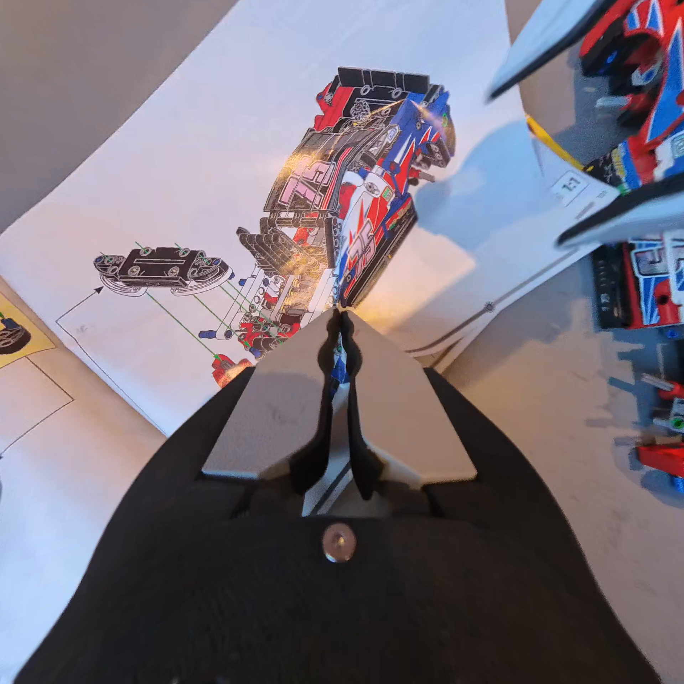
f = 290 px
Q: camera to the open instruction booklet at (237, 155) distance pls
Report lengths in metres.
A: 0.154 metres
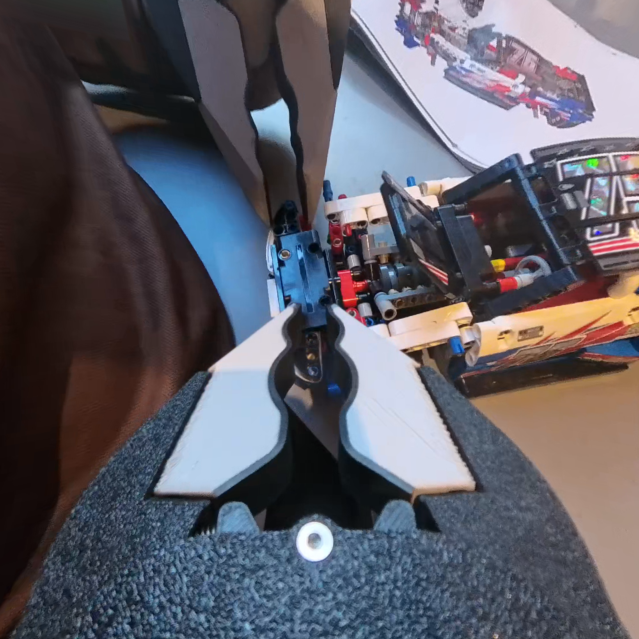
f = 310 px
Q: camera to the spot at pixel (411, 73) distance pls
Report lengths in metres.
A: 0.277 metres
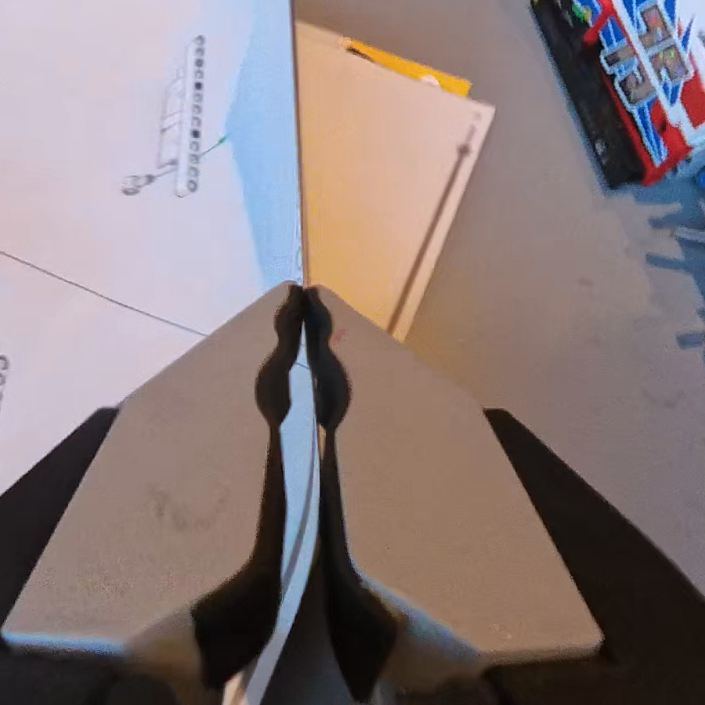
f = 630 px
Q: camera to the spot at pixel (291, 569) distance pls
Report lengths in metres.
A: 0.168 metres
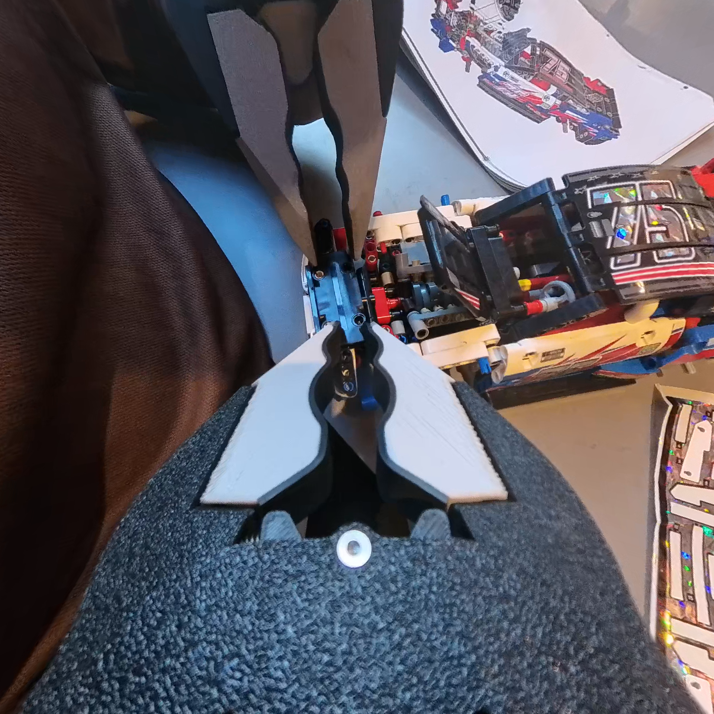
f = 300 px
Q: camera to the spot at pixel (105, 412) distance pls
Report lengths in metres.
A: 0.119 metres
